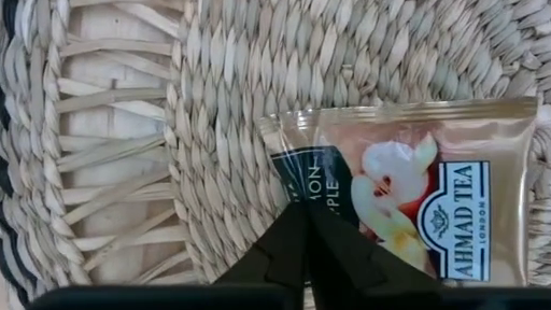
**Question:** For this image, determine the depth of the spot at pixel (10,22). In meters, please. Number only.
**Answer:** 0.108

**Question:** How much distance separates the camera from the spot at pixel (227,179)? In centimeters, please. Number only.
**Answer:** 10.8

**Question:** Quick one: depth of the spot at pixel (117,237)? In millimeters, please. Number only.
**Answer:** 111

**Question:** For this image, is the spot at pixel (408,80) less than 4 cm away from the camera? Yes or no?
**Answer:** No.

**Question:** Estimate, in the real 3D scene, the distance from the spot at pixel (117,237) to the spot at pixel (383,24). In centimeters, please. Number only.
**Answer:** 10.5

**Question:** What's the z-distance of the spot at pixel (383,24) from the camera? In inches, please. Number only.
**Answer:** 4.0

